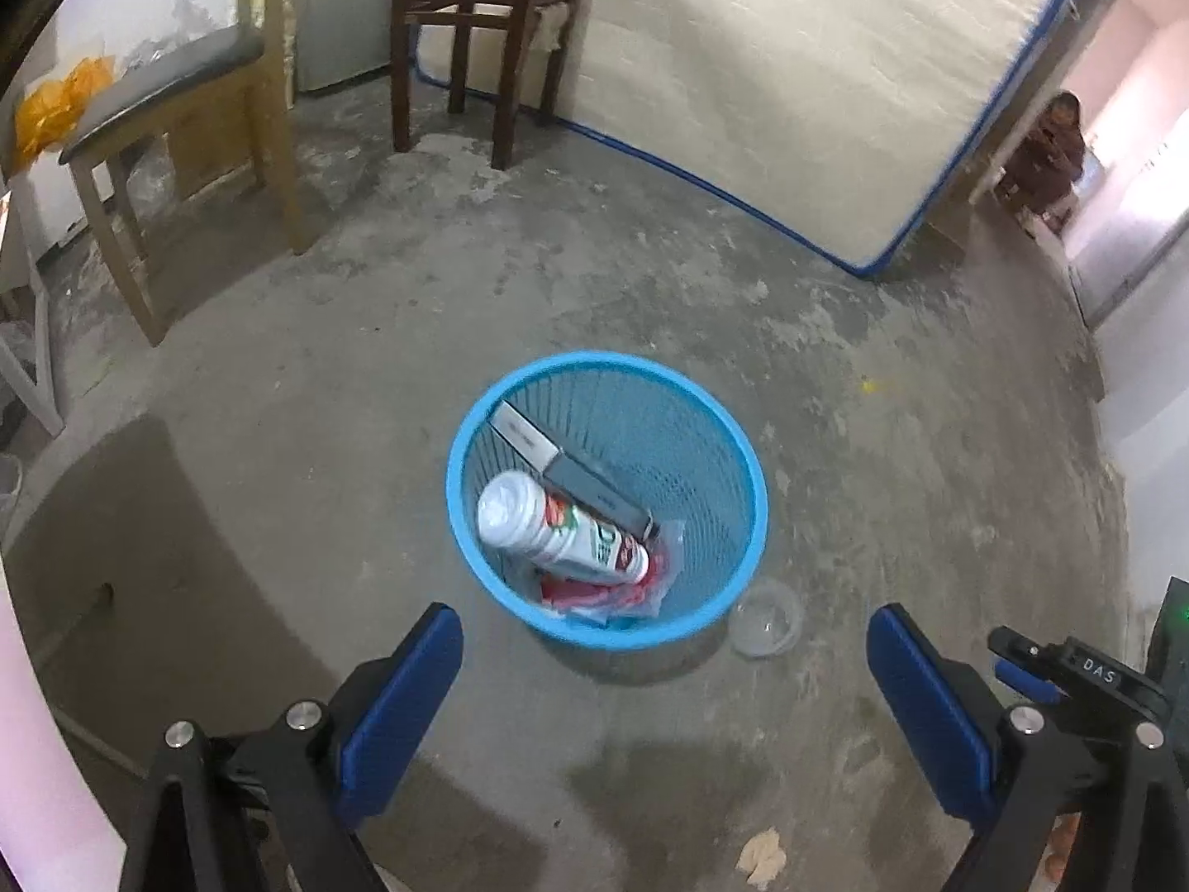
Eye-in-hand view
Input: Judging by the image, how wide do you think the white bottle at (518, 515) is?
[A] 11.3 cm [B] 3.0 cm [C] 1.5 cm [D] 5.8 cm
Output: D
